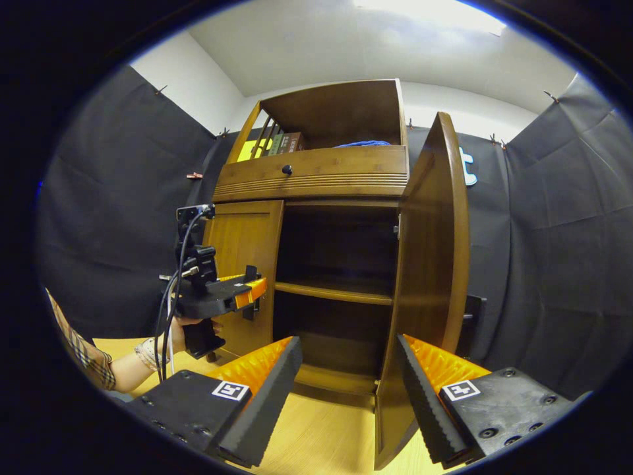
Depth of the wooden shoe cabinet at (314, 175) from the viewer?
A. 75.4cm
B. 47.5cm
C. 119.7cm
D. 29.9cm
B
Distance of the small knob at (287, 169) relative to the wooden shoe cabinet at (314, 175)?
A. 3.7cm
B. 7.2cm
C. 27.1cm
D. 13.9cm
B
Farther one, the point at (457, 242) or the point at (459, 131)?
A. the point at (457, 242)
B. the point at (459, 131)
B
Of the small knob at (287, 169) and the point at (368, 118), which is a longer way from the camera?
A. the small knob at (287, 169)
B. the point at (368, 118)
B
The point at (355, 270) to the point at (459, 131), how far?
A. 245.0cm
B. 117.5cm
C. 169.7cm
D. 81.4cm
B
